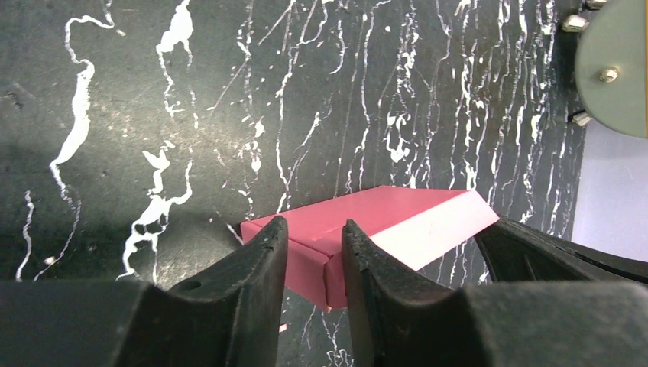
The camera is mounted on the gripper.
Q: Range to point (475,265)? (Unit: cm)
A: 38.9 cm
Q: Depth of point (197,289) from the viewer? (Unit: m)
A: 0.071 m
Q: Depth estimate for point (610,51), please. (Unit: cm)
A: 45.5 cm
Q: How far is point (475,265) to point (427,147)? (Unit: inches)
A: 6.8 in
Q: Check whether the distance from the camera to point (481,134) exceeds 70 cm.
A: No
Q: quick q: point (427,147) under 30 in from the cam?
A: Yes
